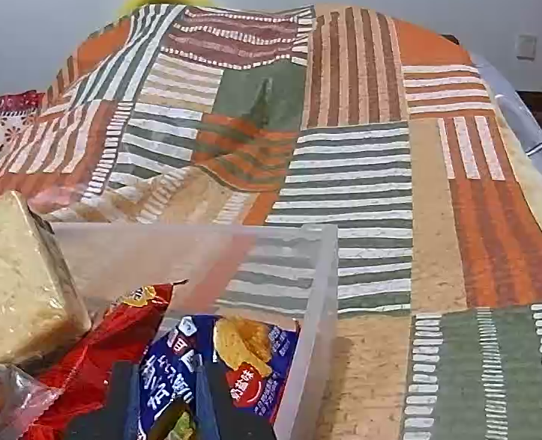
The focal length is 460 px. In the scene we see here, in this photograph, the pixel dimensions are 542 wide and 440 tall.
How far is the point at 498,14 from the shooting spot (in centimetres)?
136.1

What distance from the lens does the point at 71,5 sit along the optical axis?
1290 mm

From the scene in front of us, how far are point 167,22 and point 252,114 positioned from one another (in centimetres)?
21.5

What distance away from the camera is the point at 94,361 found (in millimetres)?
172

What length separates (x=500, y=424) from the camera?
0.555 ft

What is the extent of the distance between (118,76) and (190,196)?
21.0 centimetres

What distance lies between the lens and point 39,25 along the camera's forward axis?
1318 millimetres

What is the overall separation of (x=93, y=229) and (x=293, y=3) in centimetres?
133.9

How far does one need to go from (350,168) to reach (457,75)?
0.676 ft

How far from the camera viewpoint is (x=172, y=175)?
0.417 m

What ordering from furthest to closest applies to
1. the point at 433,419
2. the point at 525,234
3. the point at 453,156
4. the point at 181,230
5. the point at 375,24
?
the point at 375,24 > the point at 453,156 > the point at 525,234 > the point at 181,230 > the point at 433,419

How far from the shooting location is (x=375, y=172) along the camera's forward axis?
0.422 meters

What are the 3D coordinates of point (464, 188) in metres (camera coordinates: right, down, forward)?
(0.167, -0.029, 0.371)

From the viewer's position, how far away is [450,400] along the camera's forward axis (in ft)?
0.606

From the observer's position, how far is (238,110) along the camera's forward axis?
0.510m

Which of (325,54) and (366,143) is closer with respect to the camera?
(366,143)

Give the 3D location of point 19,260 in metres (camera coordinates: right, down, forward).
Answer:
(-0.110, 0.017, 0.182)

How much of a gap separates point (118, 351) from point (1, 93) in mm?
1647

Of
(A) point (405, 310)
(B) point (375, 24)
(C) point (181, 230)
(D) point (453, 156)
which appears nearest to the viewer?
(C) point (181, 230)

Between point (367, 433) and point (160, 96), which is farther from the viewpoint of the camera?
point (160, 96)

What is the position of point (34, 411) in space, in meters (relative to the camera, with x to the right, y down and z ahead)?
(-0.085, 0.071, 0.144)

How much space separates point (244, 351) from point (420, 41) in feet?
1.743

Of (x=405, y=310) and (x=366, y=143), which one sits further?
(x=366, y=143)
